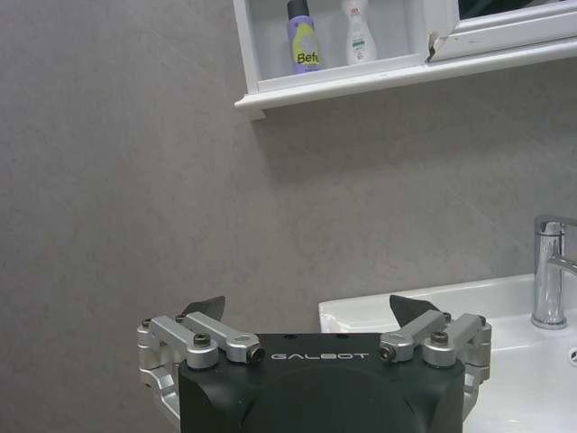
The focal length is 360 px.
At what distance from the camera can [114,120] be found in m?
0.662

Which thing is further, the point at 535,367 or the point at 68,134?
the point at 68,134

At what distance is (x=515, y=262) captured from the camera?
66.2 centimetres

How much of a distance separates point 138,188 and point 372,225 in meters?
0.453

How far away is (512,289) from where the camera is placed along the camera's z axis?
2.097ft

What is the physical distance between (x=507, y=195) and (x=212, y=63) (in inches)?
23.03

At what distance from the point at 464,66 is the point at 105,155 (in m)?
0.635

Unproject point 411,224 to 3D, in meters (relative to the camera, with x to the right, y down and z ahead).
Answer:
(0.226, 0.005, 0.662)

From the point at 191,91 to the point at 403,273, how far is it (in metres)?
0.521

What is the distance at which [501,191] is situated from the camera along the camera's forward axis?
64.2 cm

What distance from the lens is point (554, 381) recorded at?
549mm

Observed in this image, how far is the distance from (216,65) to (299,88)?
193mm

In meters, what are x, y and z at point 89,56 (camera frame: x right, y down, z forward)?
(-0.367, -0.302, 0.644)

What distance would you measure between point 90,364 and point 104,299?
0.151m

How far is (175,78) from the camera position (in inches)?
25.35

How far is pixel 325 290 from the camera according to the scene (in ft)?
2.275

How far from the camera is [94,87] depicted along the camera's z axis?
0.654 m

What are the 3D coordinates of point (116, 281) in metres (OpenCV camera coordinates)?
(-0.350, 0.122, 0.714)

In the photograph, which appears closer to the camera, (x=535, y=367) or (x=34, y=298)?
(x=535, y=367)

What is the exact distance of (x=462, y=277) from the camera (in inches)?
26.42
